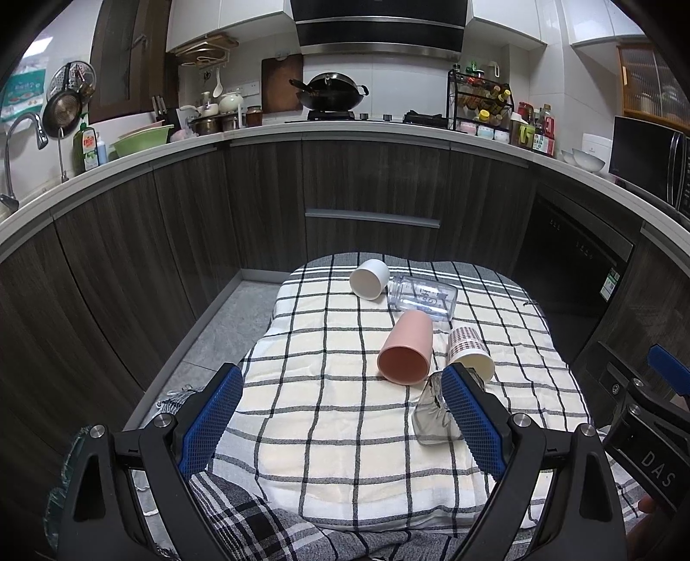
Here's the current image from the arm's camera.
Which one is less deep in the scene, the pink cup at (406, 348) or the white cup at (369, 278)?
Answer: The pink cup.
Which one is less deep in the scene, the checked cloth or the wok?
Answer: The checked cloth.
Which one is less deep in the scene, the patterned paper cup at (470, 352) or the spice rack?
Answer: The patterned paper cup.
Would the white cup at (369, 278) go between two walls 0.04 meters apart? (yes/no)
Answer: No.
